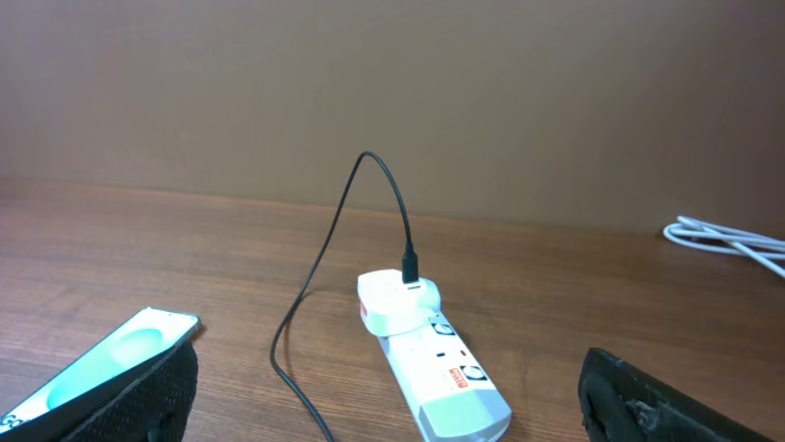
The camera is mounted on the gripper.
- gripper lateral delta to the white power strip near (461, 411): 5cm right
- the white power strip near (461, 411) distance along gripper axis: 13cm
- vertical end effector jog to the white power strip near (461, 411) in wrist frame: 17cm down
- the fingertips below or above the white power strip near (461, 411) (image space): above
